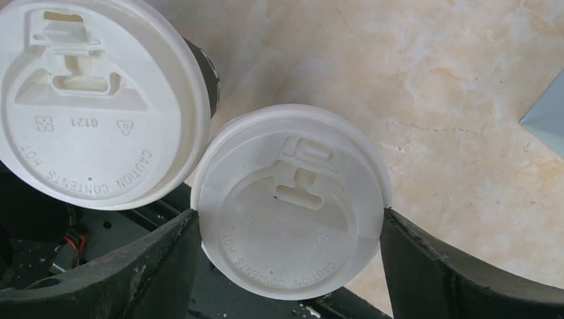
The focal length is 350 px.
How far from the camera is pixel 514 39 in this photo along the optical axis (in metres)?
0.23

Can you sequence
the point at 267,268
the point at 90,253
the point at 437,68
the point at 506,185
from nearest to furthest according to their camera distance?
1. the point at 267,268
2. the point at 437,68
3. the point at 506,185
4. the point at 90,253

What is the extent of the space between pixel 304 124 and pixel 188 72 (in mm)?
49

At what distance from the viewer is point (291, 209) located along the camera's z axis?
0.14 metres

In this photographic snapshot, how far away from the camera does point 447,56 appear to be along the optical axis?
231 millimetres

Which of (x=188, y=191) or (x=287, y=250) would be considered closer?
(x=287, y=250)

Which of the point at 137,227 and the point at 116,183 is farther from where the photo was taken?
the point at 137,227

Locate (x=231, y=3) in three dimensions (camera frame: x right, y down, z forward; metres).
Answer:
(-0.033, -0.101, 0.228)

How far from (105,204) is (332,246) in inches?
3.88

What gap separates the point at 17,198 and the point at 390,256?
0.23 metres

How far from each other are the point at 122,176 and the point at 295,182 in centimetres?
7.0

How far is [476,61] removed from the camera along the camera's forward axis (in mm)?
232

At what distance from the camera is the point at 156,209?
27.6 centimetres

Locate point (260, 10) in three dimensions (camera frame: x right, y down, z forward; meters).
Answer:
(-0.014, -0.097, 0.229)

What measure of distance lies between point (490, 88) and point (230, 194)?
20.3cm

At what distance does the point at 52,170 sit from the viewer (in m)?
0.14

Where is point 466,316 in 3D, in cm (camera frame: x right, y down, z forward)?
(3.9, 3.3, 7.0)

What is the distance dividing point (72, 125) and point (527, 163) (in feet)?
0.96

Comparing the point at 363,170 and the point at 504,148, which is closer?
the point at 363,170

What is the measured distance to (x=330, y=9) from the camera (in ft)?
0.74

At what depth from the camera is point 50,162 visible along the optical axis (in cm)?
14.3

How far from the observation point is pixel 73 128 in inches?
5.39

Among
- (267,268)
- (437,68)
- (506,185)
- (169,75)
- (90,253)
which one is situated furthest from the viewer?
(90,253)
